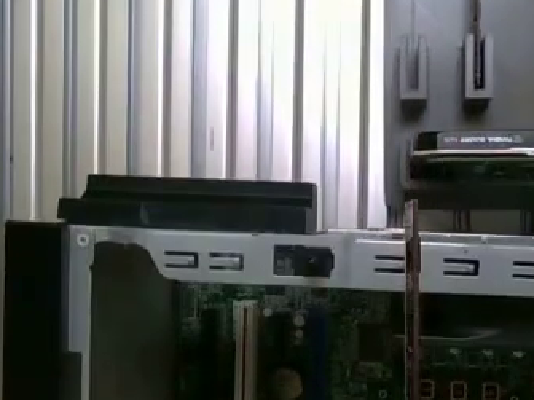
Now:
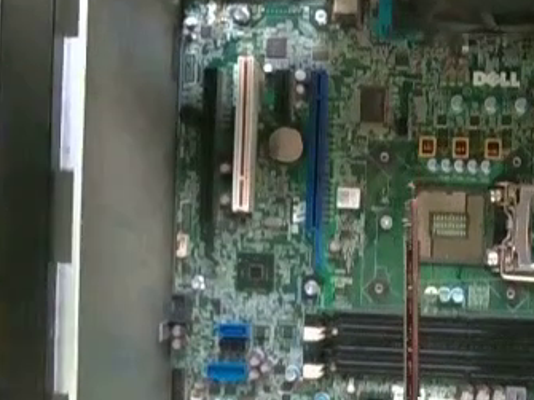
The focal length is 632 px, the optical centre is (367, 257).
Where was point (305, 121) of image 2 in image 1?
[304, 359]
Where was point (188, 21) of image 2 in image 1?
hidden
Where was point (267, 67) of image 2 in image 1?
[266, 311]
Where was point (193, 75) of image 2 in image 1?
[193, 309]
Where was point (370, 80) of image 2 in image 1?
[368, 318]
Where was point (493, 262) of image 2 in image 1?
out of view
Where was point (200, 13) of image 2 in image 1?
hidden
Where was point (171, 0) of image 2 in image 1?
hidden
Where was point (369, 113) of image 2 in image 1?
[367, 351]
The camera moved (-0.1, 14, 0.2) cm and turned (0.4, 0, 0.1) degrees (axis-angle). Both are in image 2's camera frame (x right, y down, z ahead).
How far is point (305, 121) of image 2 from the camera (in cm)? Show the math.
Match in image 1: (304, 359)
Lens distortion: small
Corrected for the turn = (304, 359) rotated by (-0.4, 0, -0.1) degrees = (304, 364)
Parallax in y = 364 - 121 = 243 px
Pixels from centre = 364 - 257 = 107 px
Depth = (focal length · move down - pixels from centre · move ahead) / parallax = (632 · 14 - 107 · 0.2) / 243 = (8848 - 21.4) / 243 = 8826.6 / 243 = 36.3 cm
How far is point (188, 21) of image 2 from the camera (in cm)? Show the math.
Match in image 1: hidden, so can't triangulate
Depth by eye ≈ 36.2 cm
